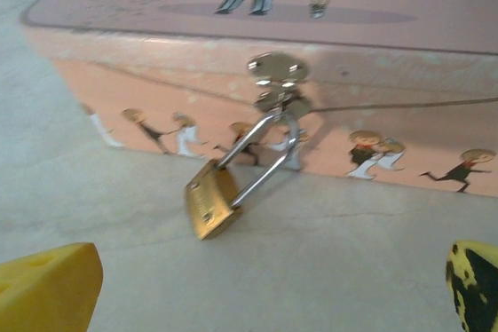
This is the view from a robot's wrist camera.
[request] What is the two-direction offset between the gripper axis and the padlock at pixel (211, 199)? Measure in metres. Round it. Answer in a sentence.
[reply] To center the padlock at pixel (211, 199) on the tool axis, the gripper moves 0.03 m left and 0.03 m down.
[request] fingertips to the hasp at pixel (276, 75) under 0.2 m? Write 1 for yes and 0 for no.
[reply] 1
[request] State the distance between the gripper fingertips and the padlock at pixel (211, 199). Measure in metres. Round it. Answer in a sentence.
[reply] Right now, the padlock at pixel (211, 199) is 0.07 m from the gripper tips.
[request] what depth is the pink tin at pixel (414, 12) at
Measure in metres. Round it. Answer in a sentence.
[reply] The distance between the lens and the pink tin at pixel (414, 12) is 0.13 m.
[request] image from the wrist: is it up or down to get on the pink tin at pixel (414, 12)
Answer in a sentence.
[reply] Pointing the TCP at the pink tin at pixel (414, 12) means moving it in the image up.
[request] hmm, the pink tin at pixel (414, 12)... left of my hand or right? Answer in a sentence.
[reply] The side of the gripper that the pink tin at pixel (414, 12) is on is the right.
